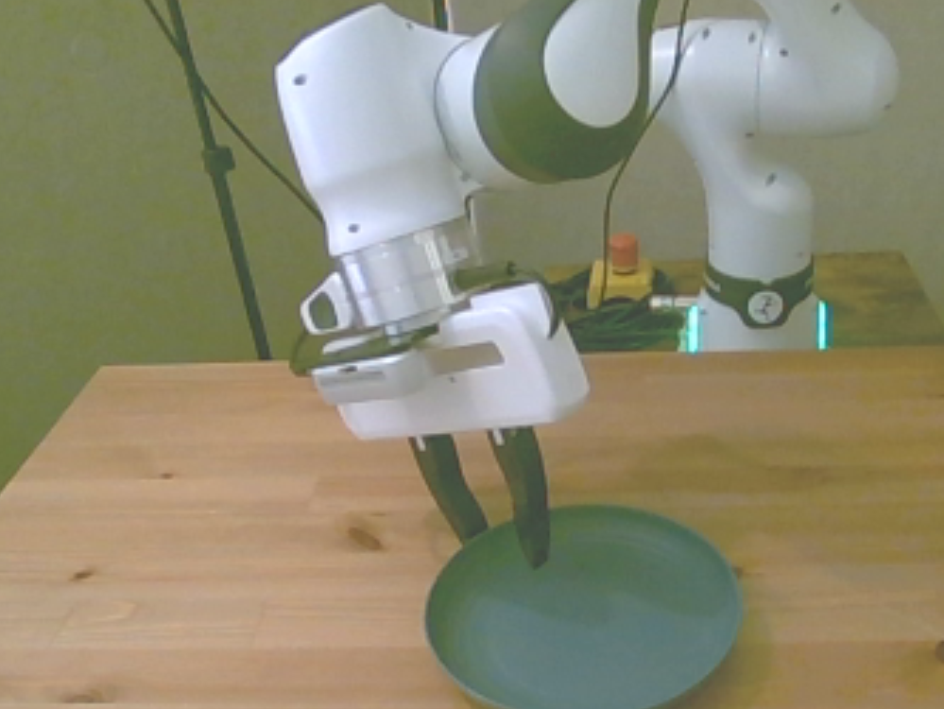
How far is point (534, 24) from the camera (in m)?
0.588
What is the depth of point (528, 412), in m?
0.646
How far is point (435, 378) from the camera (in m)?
0.685
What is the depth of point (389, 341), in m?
0.676
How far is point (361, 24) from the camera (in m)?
0.620
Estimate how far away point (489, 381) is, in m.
0.656
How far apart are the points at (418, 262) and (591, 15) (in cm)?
16.7
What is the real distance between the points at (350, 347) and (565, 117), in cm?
22.0
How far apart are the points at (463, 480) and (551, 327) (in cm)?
16.1
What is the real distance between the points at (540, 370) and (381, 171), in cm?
14.4
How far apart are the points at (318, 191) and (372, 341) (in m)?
0.103
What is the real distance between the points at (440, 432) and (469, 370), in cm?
8.7
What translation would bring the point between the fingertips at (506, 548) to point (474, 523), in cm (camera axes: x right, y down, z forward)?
-2.3, -1.6, 1.8
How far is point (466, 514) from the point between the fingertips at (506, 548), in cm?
3.7
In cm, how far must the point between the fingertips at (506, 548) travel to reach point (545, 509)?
4.9
